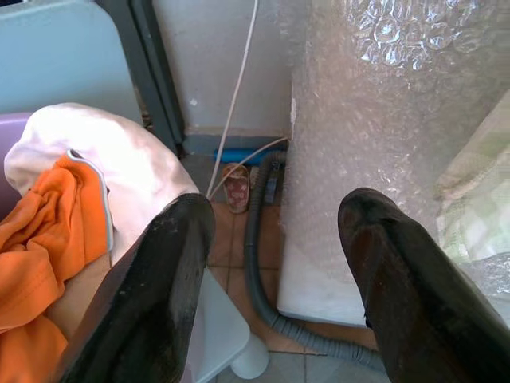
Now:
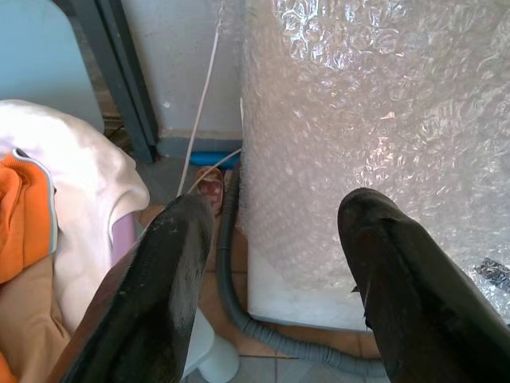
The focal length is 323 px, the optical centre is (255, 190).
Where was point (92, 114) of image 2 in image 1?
[135, 115]
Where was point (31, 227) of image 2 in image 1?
[88, 226]
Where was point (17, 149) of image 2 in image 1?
[72, 150]
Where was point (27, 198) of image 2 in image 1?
[82, 197]
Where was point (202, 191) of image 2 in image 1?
[228, 189]
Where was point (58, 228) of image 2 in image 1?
[113, 227]
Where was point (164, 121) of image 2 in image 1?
[191, 119]
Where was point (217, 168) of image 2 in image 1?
[243, 165]
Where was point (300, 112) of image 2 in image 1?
[363, 113]
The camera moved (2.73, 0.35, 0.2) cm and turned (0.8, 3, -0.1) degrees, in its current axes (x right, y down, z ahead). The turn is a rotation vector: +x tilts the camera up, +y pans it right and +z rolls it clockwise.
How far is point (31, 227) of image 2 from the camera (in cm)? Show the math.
Same point in image 1: (88, 226)
Lens distortion: small
With the camera's turn undone = (88, 226) rotated by (-0.8, -3, 0.1) degrees = (66, 231)
Shift in x = 66 − 31 = 35 px
Pixels from centre = 66 − 255 = -189 px
Depth = (focal length × move right − pixels from centre × move ahead) / shift = (323 × 2.73 − (-189) × 0.2) / 35 = (881.79 − (-37.8)) / 35 = 919.59 / 35 = 26.3 cm
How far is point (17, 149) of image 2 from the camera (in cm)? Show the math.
Same point in image 1: (72, 150)
Lens distortion: small
With the camera's turn undone = (72, 150) rotated by (-0.8, -3, 0.1) degrees = (49, 153)
Shift in x = 49 − 17 = 32 px
Pixels from centre = 49 − 255 = -206 px
Depth = (focal length × move right − pixels from centre × move ahead) / shift = (323 × 2.73 − (-206) × 0.2) / 32 = (881.79 − (-41.2)) / 32 = 922.99 / 32 = 28.8 cm
